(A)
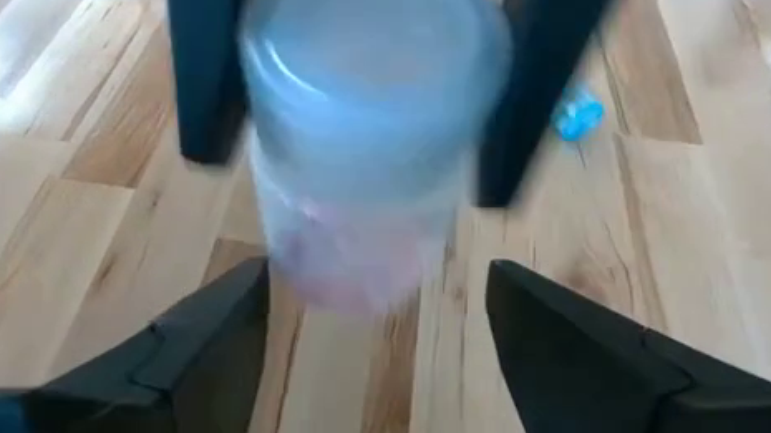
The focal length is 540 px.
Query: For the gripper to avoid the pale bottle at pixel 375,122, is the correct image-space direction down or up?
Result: Down.
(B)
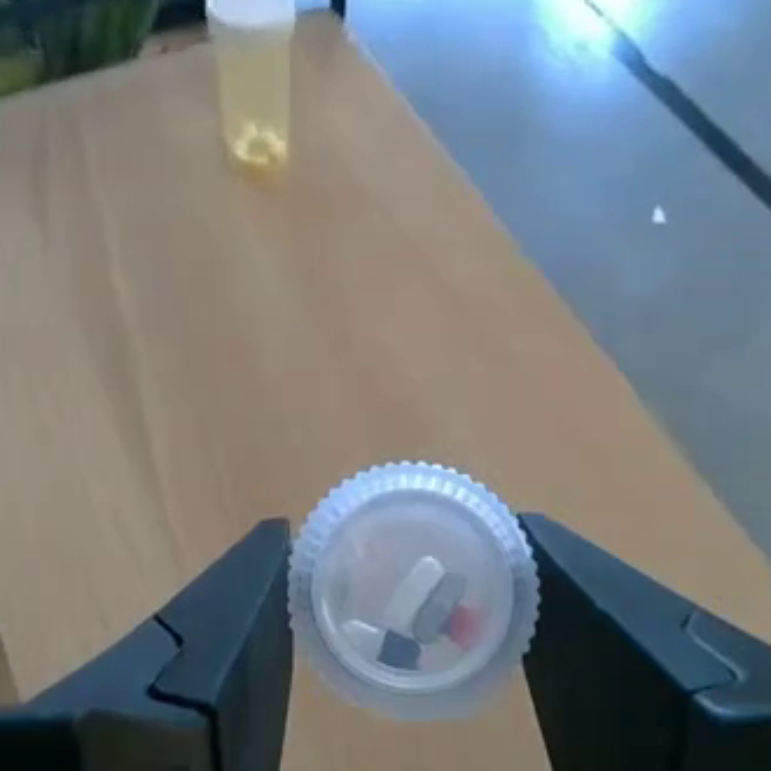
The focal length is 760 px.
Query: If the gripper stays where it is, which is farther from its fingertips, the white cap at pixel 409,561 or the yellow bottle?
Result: The yellow bottle.
